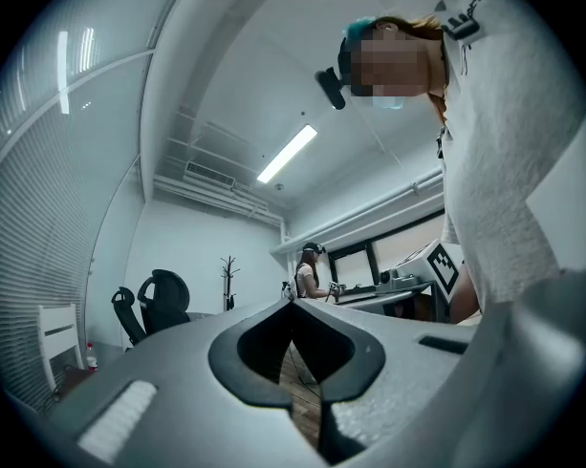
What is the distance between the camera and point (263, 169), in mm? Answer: 2192
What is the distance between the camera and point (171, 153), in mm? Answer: 1945
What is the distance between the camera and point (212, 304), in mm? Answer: 2151
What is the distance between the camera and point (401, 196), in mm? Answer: 1659
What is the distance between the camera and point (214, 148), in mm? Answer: 2148
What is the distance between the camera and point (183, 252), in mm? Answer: 2101
